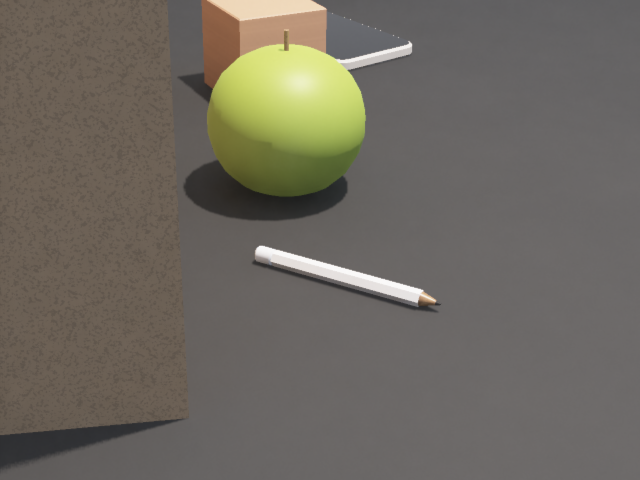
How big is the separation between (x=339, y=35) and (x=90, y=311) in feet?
1.475

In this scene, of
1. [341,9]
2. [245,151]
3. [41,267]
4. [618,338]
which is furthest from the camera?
[341,9]

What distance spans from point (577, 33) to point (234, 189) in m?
0.371

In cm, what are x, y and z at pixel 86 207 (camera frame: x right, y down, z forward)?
(-7.4, -1.0, 33.2)

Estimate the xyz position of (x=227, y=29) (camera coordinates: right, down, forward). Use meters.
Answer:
(-0.056, -0.127, 0.633)

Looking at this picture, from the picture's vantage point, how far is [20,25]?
302 mm

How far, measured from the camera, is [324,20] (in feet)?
2.104

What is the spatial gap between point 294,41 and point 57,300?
13.05 inches

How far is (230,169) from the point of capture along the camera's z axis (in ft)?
1.701

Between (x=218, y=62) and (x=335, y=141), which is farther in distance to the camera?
(x=218, y=62)

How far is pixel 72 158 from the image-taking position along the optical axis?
324 mm

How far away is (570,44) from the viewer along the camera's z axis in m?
0.773

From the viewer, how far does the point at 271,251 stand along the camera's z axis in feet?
1.549

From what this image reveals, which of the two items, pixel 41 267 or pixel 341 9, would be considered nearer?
pixel 41 267

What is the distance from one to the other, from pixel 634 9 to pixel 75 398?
25.50 inches

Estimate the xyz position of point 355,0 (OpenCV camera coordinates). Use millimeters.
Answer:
(29, -198, 869)

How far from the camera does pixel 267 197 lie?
1.764ft

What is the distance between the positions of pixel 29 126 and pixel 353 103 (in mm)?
223

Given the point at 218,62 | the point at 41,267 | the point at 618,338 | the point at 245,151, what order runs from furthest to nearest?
the point at 218,62 → the point at 245,151 → the point at 618,338 → the point at 41,267

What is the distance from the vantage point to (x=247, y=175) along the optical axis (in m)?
0.512

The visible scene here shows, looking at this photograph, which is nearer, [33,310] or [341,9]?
[33,310]

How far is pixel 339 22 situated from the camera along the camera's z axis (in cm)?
78.4

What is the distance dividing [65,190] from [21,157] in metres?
0.017
